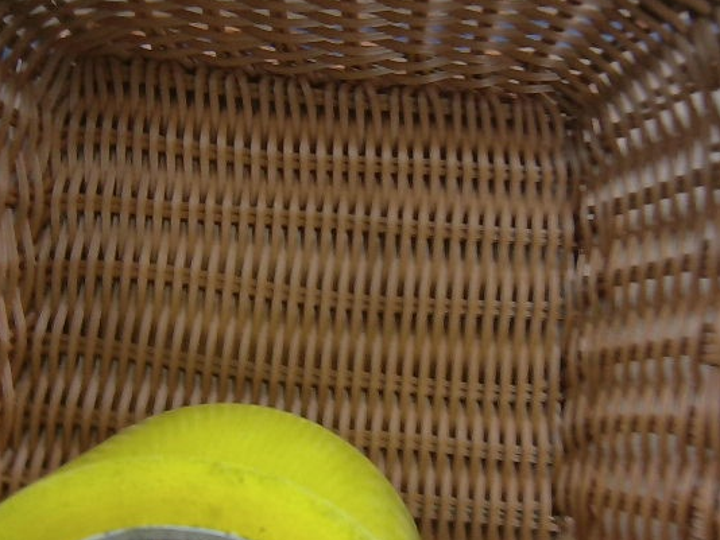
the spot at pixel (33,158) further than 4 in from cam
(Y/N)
Y
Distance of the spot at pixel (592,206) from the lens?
Roughly 20.8 cm
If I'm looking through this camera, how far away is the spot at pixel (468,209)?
Roughly 21.2 cm
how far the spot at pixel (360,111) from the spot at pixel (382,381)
Roughly 9.1 cm
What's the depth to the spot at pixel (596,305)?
Roughly 19.8 cm
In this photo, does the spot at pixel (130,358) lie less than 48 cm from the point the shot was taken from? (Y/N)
Y
